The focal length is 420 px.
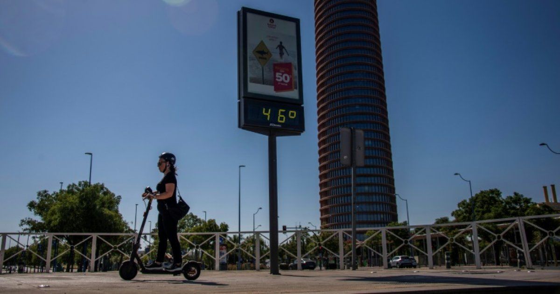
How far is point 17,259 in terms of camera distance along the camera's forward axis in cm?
2227

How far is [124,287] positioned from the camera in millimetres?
5289

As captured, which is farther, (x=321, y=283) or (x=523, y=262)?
(x=523, y=262)

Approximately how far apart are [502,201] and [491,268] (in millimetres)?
37960

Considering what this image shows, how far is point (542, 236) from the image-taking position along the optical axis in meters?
35.3

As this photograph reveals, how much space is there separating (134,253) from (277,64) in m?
8.82

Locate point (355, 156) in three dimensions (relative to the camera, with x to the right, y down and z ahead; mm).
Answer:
(2946, 374, 16391)

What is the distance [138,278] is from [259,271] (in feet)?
29.3

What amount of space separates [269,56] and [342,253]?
33.8 ft

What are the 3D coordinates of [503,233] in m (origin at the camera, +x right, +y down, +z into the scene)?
(8.75, 3.39, 16.44)

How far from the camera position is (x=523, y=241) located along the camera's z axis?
15.9m

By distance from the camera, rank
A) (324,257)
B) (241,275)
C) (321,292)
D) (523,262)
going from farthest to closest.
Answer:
(324,257)
(523,262)
(241,275)
(321,292)

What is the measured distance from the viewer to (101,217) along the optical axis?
120 feet

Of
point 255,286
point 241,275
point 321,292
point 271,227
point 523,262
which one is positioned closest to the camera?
point 321,292

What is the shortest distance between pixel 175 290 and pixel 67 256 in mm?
52469

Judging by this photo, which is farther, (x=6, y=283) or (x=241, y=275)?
(x=241, y=275)

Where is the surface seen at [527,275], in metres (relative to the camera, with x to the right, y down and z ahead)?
(5.27, 2.74, 8.93)

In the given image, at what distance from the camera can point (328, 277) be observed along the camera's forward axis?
921 cm

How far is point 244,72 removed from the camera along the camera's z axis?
45.0 feet

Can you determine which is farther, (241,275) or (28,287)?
(241,275)

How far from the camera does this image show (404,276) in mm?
8203

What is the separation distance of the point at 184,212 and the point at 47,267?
1258cm

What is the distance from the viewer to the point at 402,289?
4781 millimetres
